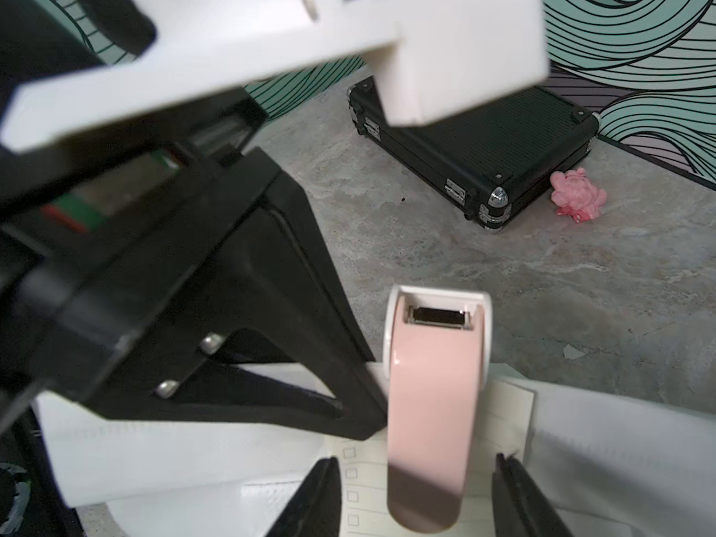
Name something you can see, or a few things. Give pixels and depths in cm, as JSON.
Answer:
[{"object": "stapler", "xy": [429, 418], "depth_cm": 10.3}]

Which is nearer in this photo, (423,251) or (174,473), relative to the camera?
(174,473)

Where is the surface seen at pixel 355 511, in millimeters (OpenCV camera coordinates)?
(0, 81, 130)

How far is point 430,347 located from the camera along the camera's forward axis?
3.93 inches

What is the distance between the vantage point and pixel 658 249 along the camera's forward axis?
38.6 cm

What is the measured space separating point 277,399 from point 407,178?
43.5 centimetres

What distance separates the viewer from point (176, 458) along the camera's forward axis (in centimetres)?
13.7

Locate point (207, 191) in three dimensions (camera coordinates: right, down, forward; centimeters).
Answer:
(-3.1, -1.5, 8.5)

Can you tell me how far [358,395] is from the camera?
11.5 centimetres

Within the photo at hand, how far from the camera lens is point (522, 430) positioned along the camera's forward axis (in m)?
0.114

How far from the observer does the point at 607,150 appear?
1.583 feet

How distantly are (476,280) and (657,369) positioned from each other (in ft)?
0.635

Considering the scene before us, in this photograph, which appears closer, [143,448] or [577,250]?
[143,448]

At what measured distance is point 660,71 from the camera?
0.433 meters

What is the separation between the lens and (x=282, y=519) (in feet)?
0.250

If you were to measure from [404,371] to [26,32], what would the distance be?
0.106 m

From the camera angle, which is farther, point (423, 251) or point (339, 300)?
point (423, 251)

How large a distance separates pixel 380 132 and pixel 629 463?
47.9 cm
